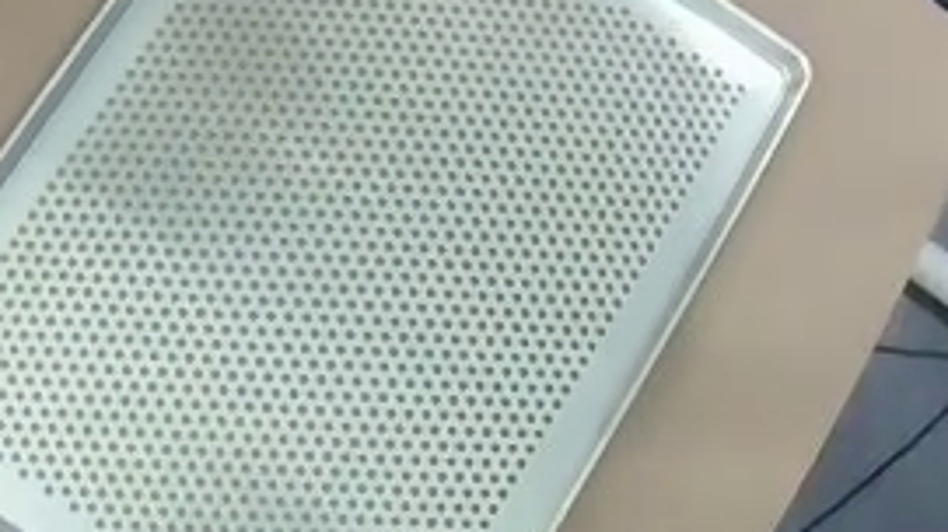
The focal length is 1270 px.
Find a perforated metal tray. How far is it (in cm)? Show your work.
Position in the image: (327, 246)
Edges: (57, 73), (611, 433)
Apparent size = √((611 - 57)² + (433 - 73)²) = 661 px
Physical size ≈ 31.1 cm
Depth = focal length · physical size / apparent size = 1270 · 31.1 / 661 = 59.8 cm
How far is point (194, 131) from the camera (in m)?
0.588
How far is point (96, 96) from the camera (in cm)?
58.6
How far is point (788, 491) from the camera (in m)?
0.585
